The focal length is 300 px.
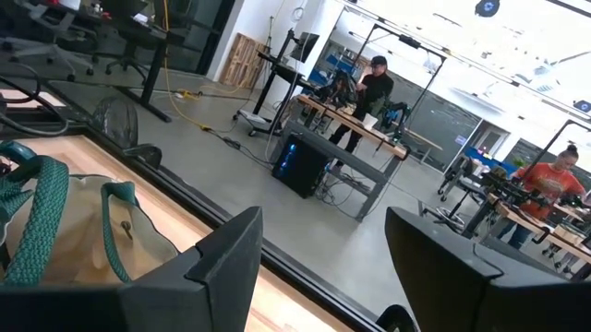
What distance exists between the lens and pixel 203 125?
3.42m

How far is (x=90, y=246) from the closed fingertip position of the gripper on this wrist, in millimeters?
291

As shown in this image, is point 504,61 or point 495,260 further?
point 504,61

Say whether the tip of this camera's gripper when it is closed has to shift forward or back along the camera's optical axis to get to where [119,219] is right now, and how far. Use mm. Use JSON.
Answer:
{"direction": "forward", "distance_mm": 146}

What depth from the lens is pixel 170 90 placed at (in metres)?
3.92

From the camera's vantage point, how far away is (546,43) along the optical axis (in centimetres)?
433.7

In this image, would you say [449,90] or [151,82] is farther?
[449,90]

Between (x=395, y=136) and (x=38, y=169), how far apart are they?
327.6 cm

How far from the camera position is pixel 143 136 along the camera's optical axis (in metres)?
2.58

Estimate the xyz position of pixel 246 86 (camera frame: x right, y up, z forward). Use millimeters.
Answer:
(-1068, 1547, 5794)

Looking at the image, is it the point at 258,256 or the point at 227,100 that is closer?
the point at 258,256

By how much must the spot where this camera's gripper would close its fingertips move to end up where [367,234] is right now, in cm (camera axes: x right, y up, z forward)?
(63.9, -66.1, 283.7)

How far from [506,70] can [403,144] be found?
2726 mm

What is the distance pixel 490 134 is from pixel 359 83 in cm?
263.9

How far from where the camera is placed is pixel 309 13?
5.00m

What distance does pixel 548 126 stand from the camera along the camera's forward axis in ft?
14.73

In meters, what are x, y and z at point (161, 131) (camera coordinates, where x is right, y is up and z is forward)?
(-1.320, 0.325, 2.803)

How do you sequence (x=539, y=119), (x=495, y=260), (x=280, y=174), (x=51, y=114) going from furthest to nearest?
(x=539, y=119) > (x=280, y=174) > (x=51, y=114) > (x=495, y=260)

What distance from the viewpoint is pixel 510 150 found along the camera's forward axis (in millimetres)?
4605

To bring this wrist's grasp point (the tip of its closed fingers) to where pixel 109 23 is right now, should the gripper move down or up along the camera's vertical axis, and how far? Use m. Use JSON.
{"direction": "up", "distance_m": 1.082}

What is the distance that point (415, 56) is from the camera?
146.96 inches

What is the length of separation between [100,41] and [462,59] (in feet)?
16.59

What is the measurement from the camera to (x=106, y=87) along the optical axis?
3.09 meters

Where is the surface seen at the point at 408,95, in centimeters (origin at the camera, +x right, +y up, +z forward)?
(138.0, 90.6, 383.0)

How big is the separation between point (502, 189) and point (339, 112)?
2.08m

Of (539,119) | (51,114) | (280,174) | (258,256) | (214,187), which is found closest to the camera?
(258,256)

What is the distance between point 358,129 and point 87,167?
2691 millimetres
